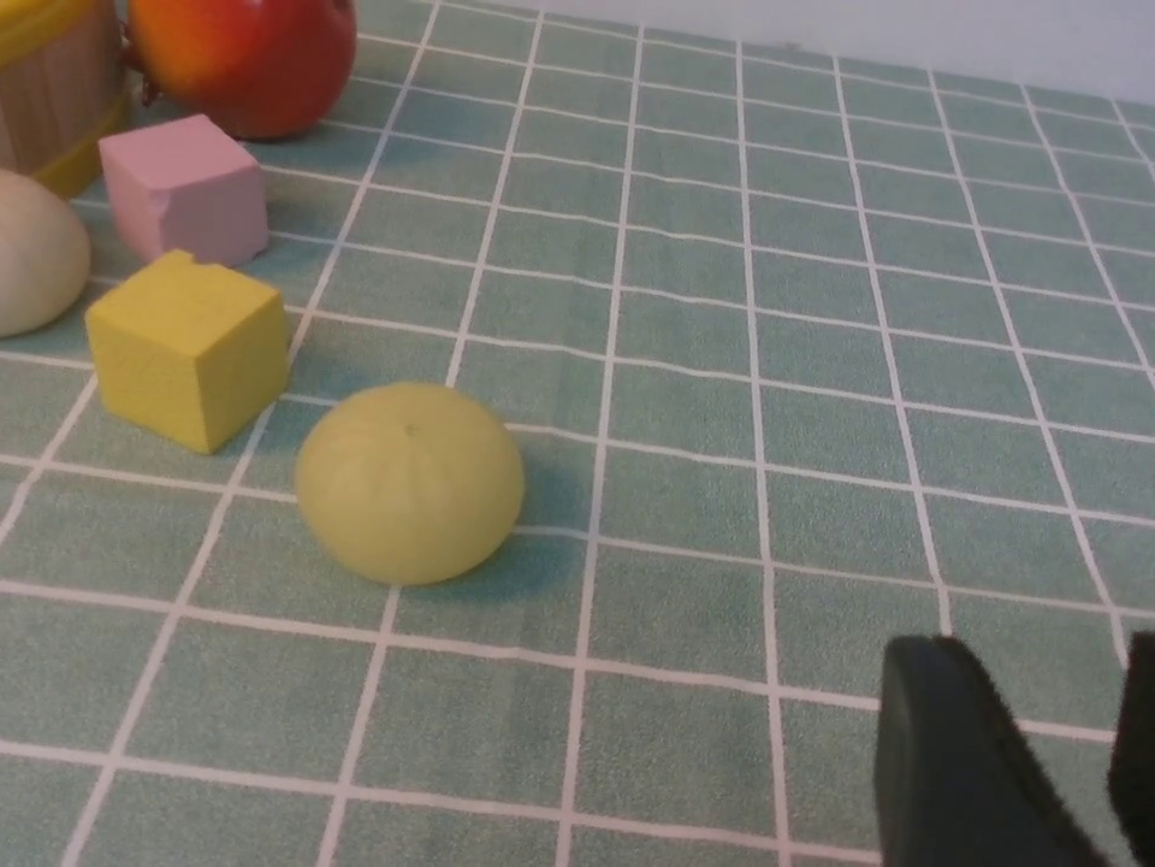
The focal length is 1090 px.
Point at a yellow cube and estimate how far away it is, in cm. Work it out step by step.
Pixel: (185, 326)
Edge pixels: (92, 306), (282, 391)
Size in pixels = √((282 - 92)² + (391 - 306)²) = 208 px
Actual size ≈ 5.4 cm
Distance = focal length × actual size / size in pixels = 1090 × 5.4 / 208 = 28.3 cm
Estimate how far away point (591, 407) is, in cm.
33.4
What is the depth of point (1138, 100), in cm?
55.9
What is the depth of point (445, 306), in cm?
36.0
